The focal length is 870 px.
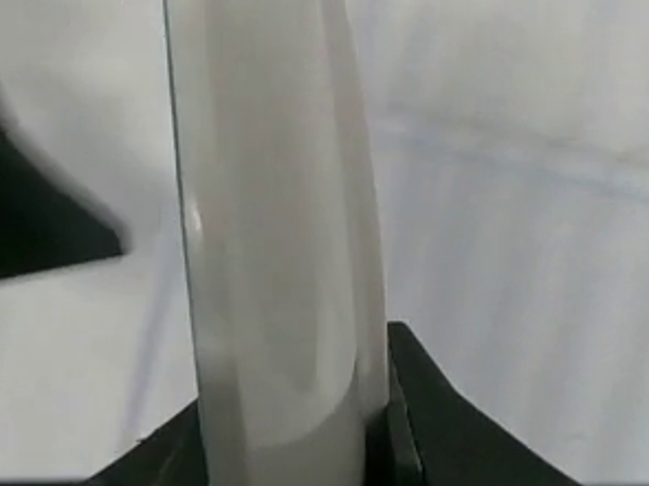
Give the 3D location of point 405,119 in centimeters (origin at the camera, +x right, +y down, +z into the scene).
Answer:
(3.9, -5.9, 41.3)

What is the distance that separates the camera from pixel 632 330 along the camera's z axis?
36.4cm

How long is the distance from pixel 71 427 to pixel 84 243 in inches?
8.12

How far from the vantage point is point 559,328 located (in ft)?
1.241

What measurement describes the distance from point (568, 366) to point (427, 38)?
16.5 centimetres

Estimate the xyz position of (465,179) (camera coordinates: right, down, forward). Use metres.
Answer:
(0.065, -0.030, 0.399)

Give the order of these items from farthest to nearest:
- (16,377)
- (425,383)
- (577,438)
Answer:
(16,377) → (577,438) → (425,383)

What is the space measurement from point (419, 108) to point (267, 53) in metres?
0.334

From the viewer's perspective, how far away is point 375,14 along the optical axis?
1.386 ft

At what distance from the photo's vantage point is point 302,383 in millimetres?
85

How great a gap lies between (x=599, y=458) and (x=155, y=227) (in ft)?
0.845

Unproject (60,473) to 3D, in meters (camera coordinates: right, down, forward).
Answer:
(-0.151, 0.132, 0.503)

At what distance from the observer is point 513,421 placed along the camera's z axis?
1.269ft

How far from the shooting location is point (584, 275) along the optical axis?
0.374 m

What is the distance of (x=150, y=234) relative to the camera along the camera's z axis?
0.479 metres

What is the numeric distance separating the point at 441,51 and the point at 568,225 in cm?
10.2

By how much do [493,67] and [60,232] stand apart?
20.4 cm

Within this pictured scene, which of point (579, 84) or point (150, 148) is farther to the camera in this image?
point (150, 148)

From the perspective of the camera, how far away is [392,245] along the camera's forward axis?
0.413m

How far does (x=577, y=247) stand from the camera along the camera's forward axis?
0.375m

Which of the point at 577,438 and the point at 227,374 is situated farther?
the point at 577,438

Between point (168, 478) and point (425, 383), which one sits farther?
point (425, 383)

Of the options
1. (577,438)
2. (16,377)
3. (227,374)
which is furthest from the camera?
(16,377)
